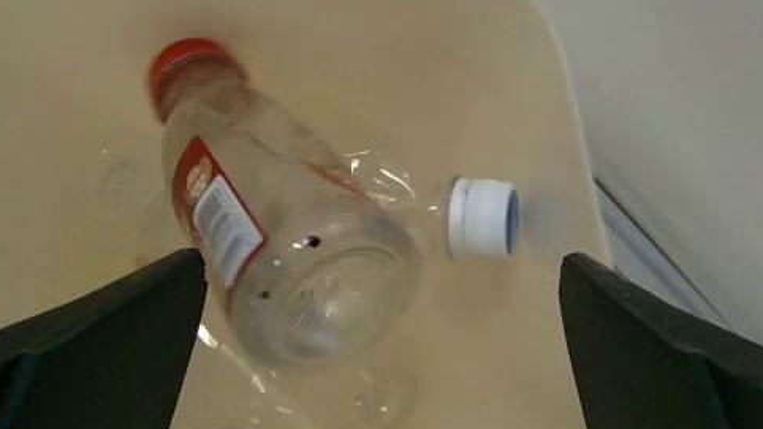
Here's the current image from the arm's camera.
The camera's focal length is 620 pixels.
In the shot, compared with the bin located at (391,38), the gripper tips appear lower.
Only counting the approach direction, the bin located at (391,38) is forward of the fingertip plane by 4.9 inches.
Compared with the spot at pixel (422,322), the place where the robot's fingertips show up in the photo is higher.
